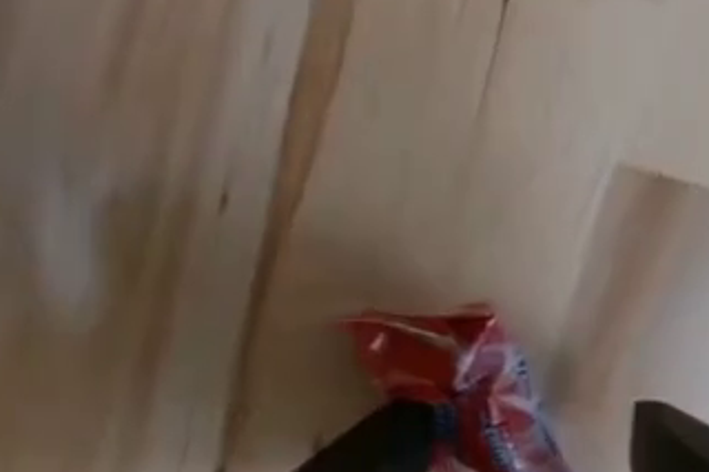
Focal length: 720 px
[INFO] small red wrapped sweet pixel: 490,470
